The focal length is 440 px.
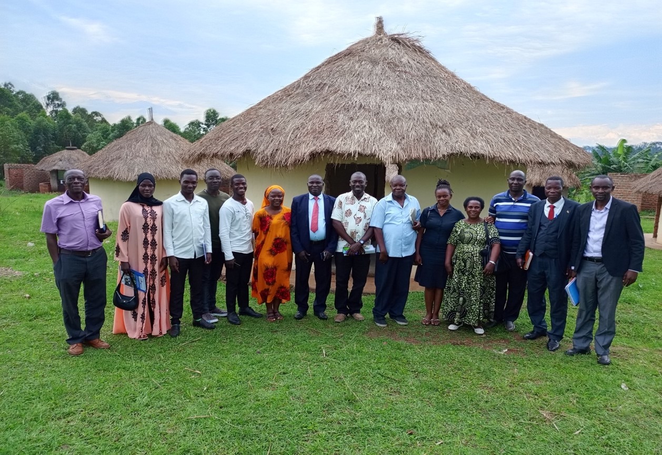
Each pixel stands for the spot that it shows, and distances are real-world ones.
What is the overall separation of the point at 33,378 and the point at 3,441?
0.82 meters

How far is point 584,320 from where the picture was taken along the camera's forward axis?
3.90 meters

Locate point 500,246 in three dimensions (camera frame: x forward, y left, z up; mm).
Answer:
(4309, -1668, -186)

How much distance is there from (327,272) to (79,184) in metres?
2.41

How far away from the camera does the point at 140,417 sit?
9.30ft

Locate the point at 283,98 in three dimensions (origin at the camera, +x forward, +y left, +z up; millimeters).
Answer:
(7660, 823, 2261)

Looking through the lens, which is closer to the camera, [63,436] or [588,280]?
[63,436]

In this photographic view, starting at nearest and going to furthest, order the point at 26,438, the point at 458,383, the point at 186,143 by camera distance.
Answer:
the point at 26,438
the point at 458,383
the point at 186,143

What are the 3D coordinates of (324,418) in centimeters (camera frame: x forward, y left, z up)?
(286, 4, -125)

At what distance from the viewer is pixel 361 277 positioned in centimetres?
462

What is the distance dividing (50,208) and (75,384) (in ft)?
4.50

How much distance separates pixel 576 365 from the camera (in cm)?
371

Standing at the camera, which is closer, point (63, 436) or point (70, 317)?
point (63, 436)

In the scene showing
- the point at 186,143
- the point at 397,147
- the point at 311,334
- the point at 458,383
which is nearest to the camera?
the point at 458,383

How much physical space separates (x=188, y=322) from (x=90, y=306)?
1075 millimetres

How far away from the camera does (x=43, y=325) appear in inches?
177

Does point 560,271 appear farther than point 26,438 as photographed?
Yes

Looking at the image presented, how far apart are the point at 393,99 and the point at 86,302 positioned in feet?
17.3

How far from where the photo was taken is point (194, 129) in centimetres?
2591

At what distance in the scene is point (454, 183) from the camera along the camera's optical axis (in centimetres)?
707

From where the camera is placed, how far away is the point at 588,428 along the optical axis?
2.83m

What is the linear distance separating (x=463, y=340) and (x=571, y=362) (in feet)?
3.05

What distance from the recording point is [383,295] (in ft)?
15.0
